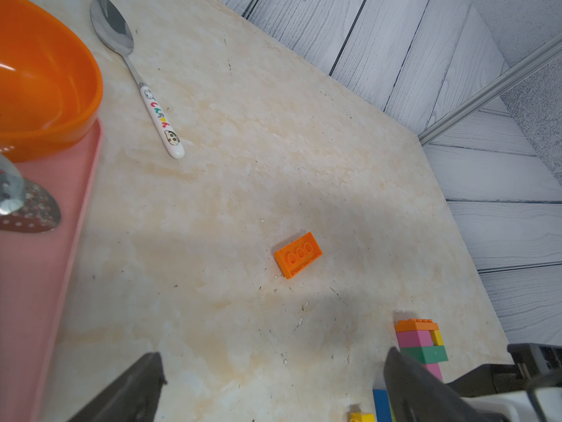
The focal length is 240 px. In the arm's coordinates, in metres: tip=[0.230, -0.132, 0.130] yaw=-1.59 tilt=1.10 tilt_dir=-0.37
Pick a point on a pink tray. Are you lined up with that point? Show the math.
Pink tray: pixel (42, 257)
Where the gripper would land if it went straight down: (180, 365)
Offset right in the image ≈ -0.103 m
Offset up in the image ≈ 0.058 m
Image right, in the arm's axes = (cos(yaw), sin(yaw)) = (cos(-1.59), sin(-1.59)) = (-0.019, -1.000)
Image up, in the arm's axes = (-sin(yaw), cos(yaw)) = (1.000, -0.019)
Move = offset right × image right + offset up × image up = -0.103 × (-0.019, -1.000) + 0.058 × (1.000, -0.019) = (0.060, 0.102) m
Target = tip + move = (0.230, -0.132) + (0.060, 0.102) = (0.290, -0.030) m
Length of the move = √(0.060² + 0.102²) = 0.118 m
Lined up (within 0.02 m)? 0.118 ≥ 0.02, so no
